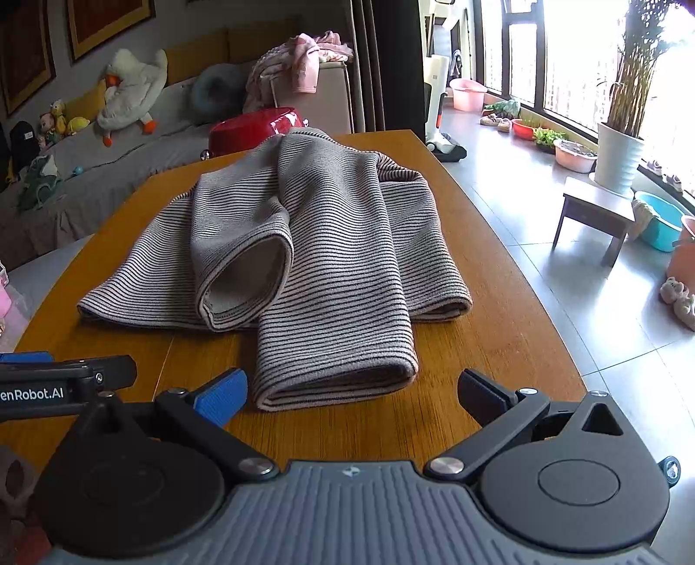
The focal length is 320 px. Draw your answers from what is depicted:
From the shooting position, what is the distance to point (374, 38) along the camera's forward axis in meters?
0.911

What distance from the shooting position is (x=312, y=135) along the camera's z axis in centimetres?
36.3

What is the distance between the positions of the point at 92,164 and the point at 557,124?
3386mm

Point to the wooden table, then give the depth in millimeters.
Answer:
(490, 277), 231 millimeters

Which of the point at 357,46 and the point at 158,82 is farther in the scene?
the point at 158,82

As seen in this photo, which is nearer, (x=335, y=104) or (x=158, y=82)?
(x=335, y=104)

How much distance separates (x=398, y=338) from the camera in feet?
0.530

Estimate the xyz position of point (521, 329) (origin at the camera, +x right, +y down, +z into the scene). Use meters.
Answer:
(0.111, 0.022, 0.192)

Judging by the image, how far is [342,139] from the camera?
0.530 m

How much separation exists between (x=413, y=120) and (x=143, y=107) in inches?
56.13

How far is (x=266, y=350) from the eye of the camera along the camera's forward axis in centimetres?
17.7

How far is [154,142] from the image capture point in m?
1.248

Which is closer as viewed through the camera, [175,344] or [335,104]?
[175,344]

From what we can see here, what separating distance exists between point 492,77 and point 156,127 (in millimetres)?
3585

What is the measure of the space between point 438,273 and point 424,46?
1612 millimetres

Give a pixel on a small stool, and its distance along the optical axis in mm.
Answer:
(595, 217), 959 mm

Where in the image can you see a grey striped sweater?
(329, 242)

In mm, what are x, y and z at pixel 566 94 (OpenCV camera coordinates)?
(1792, -1665, 1866)

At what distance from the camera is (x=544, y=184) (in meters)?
1.546

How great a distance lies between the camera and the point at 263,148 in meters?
0.406
